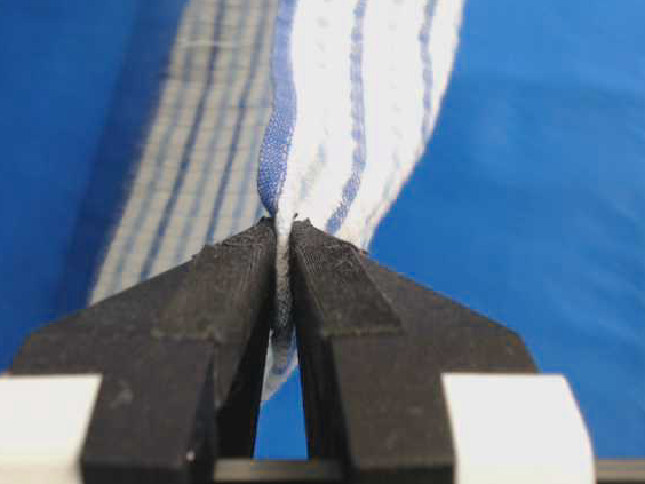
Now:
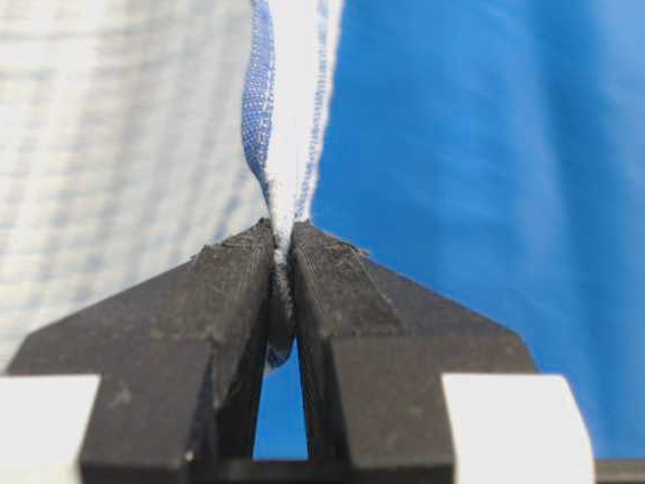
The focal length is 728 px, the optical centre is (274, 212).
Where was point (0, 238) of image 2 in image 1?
hidden
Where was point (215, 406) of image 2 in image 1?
on the gripper
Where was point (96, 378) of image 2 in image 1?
on the gripper
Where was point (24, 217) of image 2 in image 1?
hidden
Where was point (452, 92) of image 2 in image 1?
[610, 218]
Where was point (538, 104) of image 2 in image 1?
out of view
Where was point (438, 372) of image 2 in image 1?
on the gripper
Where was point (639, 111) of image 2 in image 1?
out of view
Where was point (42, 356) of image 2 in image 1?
on the gripper
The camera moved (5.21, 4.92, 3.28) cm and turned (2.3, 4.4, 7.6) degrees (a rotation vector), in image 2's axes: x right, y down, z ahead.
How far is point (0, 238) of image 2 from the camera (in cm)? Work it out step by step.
In image 1: hidden, so can't triangulate
Depth ≈ 30.3 cm
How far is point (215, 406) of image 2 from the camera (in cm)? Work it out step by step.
In image 1: it moves with the camera, so can't triangulate
Depth ≈ 9.1 cm
